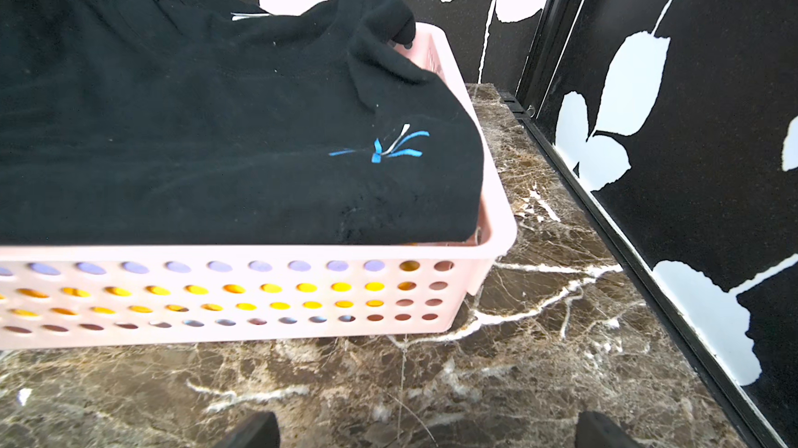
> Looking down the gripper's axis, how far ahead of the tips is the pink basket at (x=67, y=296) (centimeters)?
3.8cm
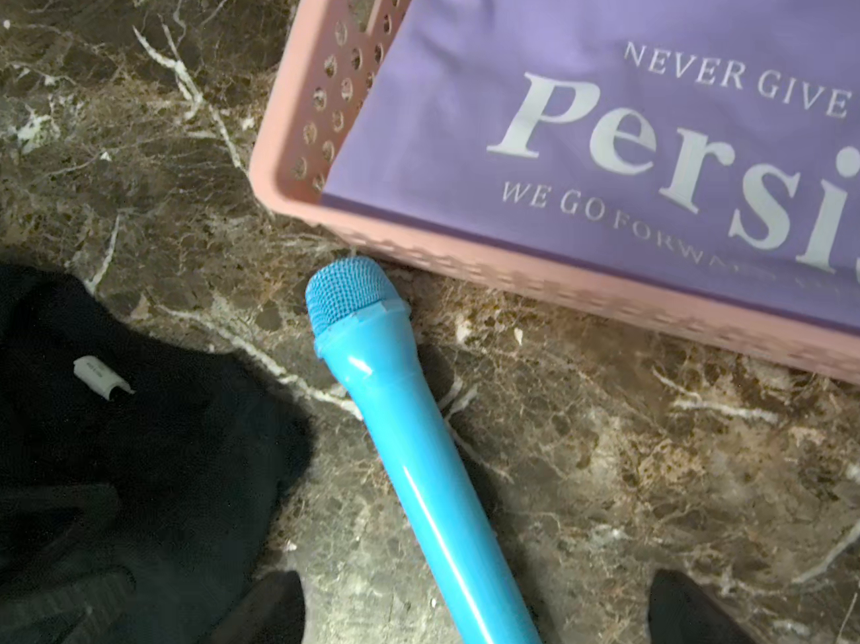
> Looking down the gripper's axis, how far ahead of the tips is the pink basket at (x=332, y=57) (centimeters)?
16.0cm
